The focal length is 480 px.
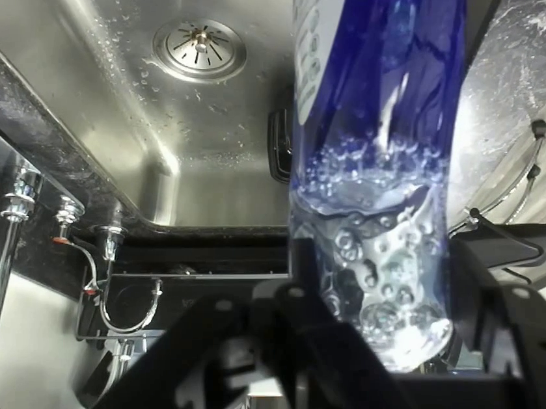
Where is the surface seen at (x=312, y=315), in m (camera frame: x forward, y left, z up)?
(0.112, -0.009, -0.026)

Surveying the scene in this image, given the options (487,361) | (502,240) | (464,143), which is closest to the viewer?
(487,361)

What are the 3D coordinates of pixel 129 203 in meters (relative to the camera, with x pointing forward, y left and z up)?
(0.720, 0.213, 0.002)

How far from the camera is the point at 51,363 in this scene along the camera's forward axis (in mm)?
752

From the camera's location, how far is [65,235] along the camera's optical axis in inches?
25.05

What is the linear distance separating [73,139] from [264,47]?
0.249 meters

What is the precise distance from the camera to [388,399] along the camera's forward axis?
7.7 centimetres

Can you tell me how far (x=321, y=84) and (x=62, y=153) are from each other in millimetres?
477

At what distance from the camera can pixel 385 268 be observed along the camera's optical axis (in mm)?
145

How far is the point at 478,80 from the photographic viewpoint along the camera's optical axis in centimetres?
40.7

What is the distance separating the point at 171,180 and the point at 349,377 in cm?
78.8

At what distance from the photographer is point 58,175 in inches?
24.09

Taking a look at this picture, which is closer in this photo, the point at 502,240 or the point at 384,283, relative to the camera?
the point at 384,283

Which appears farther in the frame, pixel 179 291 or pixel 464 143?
pixel 179 291

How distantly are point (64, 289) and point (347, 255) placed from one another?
72.8 centimetres

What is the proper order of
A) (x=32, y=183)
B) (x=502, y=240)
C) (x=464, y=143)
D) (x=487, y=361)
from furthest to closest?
(x=502, y=240) > (x=32, y=183) > (x=464, y=143) > (x=487, y=361)

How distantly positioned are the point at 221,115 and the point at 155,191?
0.184 meters

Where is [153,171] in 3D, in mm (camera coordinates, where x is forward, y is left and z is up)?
(814, 200, 56)

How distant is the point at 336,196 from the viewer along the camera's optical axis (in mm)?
151

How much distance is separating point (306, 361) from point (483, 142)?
469 millimetres

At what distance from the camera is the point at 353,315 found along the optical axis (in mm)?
144

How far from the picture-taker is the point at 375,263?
14.5 centimetres

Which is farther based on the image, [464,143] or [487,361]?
[464,143]
